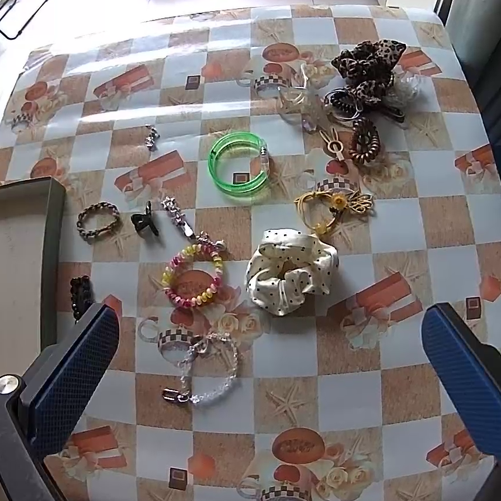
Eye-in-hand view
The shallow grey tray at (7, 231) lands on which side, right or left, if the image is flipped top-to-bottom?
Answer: left
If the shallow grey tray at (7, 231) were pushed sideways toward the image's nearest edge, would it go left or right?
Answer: left
